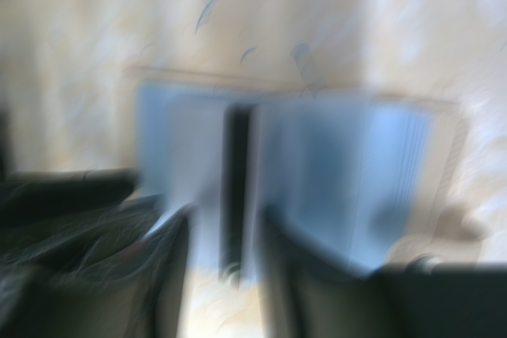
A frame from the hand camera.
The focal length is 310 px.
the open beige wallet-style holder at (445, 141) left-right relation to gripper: right
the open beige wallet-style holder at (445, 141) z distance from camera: 117 millimetres
